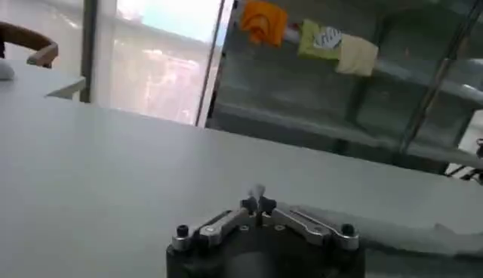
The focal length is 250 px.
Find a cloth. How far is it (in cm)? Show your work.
Location: (264, 17)
Edge pixels: (241, 17), (284, 29)
Apparent span = sqrt((284 - 241)^2 + (29 - 17)^2) = 45 px
Physical span ≈ 17.6 cm
Depth = focal length * physical span / apparent span = 250 * 17.6 / 45 = 97.8 cm
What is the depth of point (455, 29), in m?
1.15
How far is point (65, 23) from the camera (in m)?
1.39
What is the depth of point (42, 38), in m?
1.25
